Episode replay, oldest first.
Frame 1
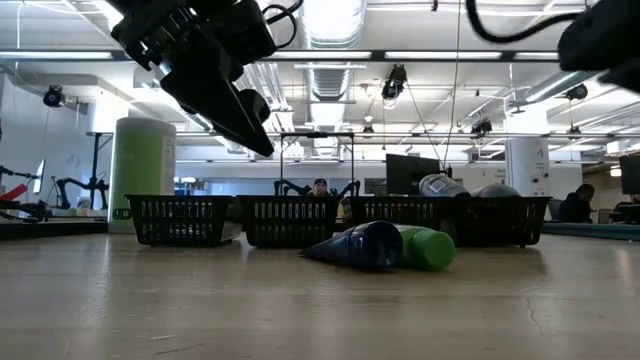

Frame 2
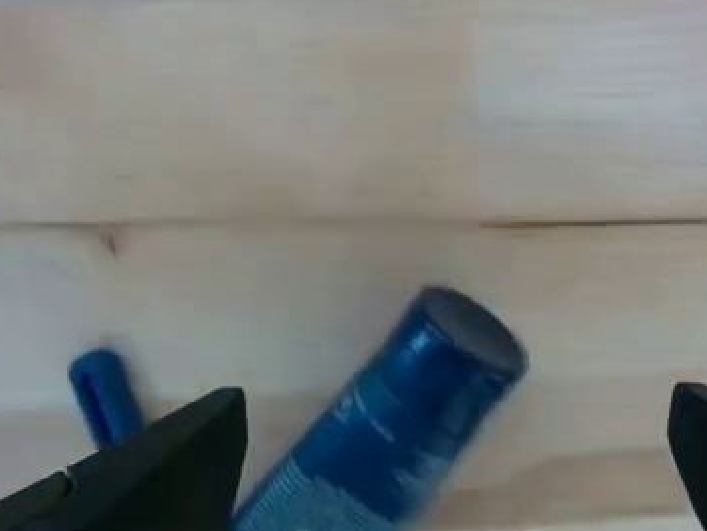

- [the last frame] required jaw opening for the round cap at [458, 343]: 1in
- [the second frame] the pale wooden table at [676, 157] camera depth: 6in
